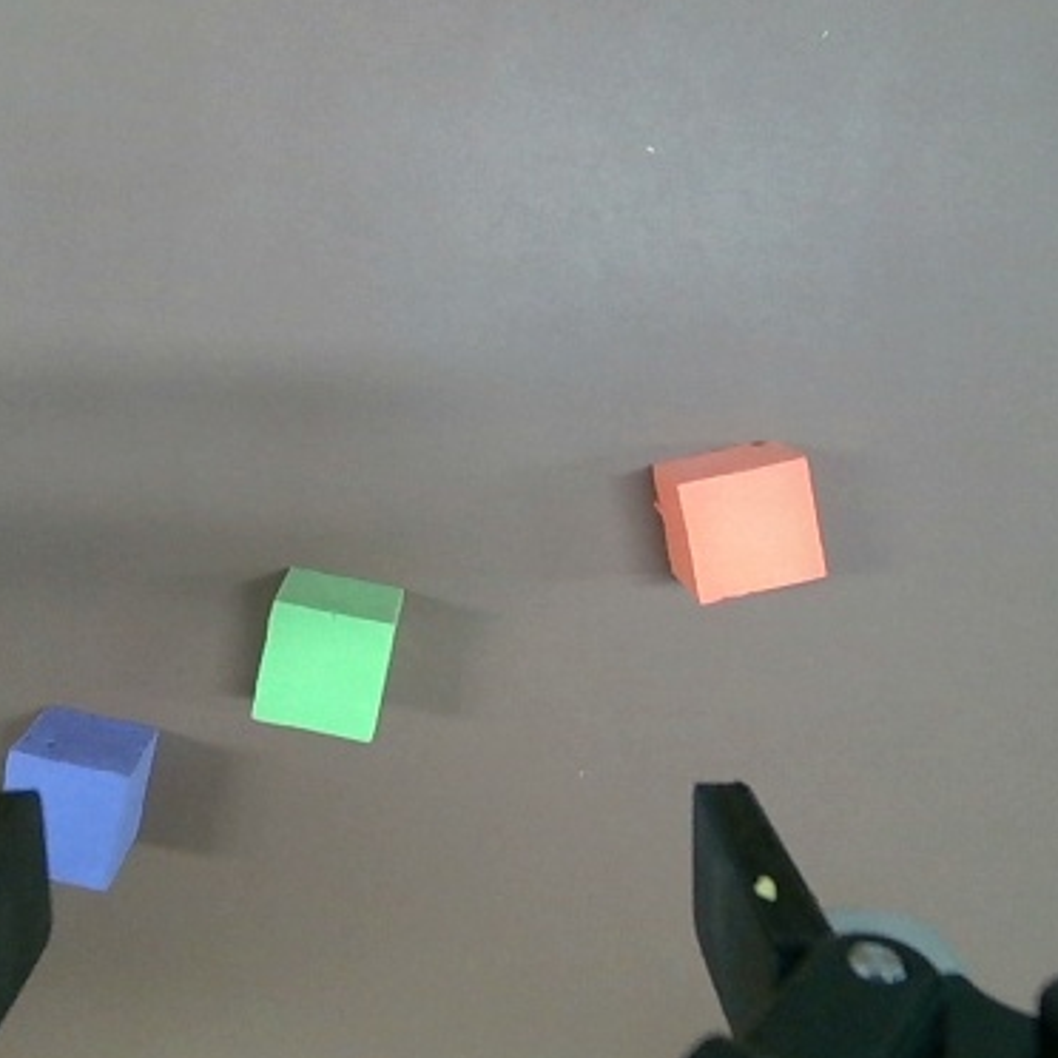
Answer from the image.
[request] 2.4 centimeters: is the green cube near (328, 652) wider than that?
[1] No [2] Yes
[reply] [2]
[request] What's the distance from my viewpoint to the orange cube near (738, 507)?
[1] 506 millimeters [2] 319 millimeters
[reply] [1]
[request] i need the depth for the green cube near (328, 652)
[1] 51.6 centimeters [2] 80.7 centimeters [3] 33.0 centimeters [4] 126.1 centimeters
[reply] [1]
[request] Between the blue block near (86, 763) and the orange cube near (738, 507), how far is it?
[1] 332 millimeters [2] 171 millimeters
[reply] [1]
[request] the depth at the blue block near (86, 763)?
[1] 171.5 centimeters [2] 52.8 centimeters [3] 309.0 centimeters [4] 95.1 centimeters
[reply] [2]
